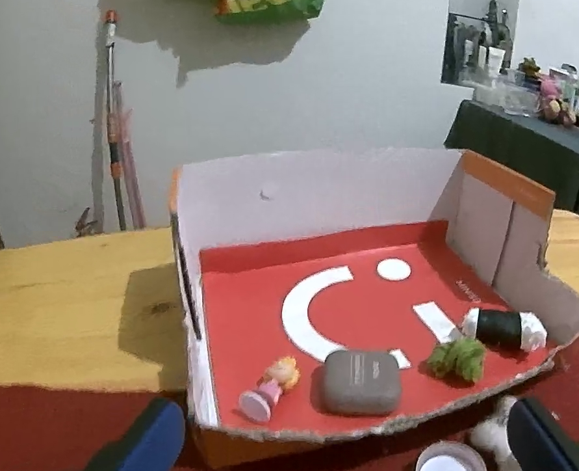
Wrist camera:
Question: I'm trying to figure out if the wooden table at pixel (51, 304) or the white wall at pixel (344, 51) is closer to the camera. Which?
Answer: The wooden table.

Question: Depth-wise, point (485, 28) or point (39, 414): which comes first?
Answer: Point (39, 414).

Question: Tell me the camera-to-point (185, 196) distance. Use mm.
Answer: 332 mm.

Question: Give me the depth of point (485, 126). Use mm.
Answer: 1180 mm.

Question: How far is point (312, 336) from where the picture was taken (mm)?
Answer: 294 mm.

